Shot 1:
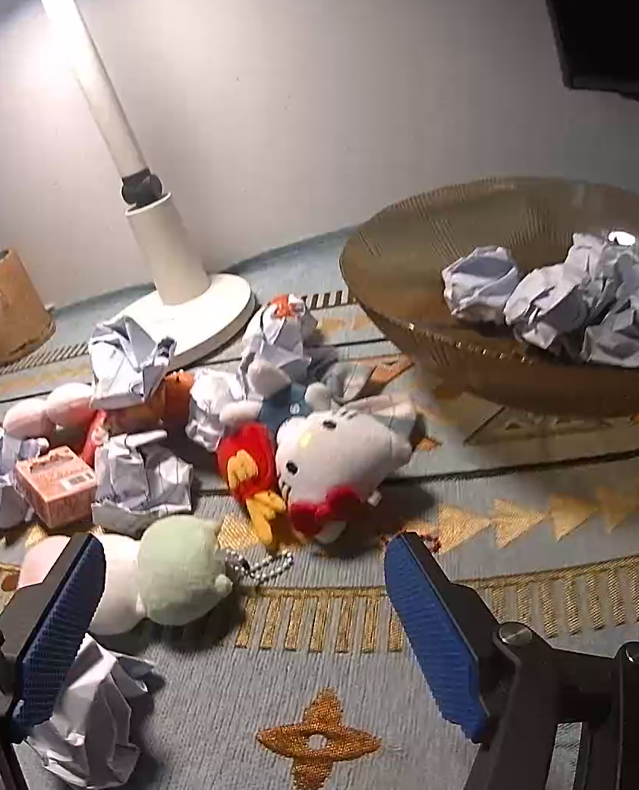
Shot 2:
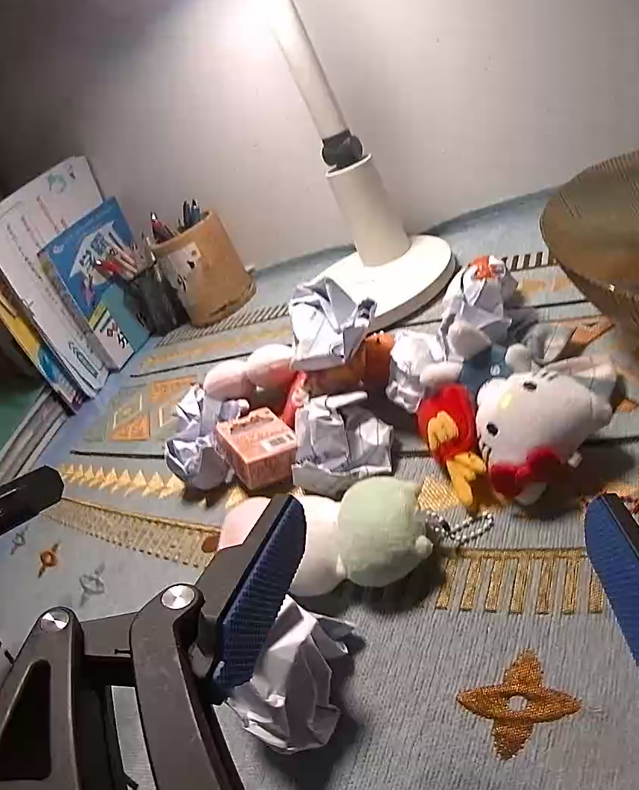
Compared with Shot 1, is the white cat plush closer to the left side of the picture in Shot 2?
no
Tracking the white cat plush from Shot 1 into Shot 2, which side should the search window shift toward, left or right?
right
